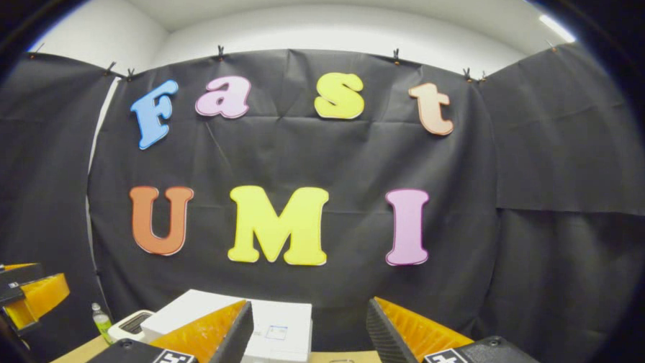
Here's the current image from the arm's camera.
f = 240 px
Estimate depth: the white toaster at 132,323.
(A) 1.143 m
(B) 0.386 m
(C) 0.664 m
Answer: B
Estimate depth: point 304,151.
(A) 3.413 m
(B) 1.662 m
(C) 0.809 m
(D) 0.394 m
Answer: C
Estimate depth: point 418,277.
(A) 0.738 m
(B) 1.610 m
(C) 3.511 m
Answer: A
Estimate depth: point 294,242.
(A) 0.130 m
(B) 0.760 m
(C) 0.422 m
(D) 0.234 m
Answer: B
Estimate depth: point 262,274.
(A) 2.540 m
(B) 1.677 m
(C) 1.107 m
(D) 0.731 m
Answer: D
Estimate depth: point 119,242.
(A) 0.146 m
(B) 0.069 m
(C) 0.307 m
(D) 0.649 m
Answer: D
